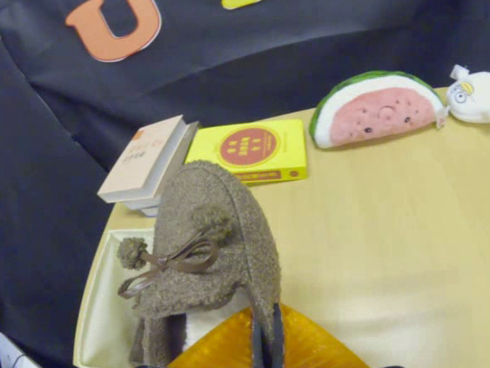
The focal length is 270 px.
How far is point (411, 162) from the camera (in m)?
0.51
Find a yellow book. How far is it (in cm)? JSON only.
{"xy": [258, 148], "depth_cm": 57.4}
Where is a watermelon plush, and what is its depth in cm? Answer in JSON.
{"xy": [381, 104], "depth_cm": 49.4}
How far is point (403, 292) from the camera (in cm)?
33.4
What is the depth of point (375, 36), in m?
0.62
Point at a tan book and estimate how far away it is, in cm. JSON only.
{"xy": [135, 173], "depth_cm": 54.8}
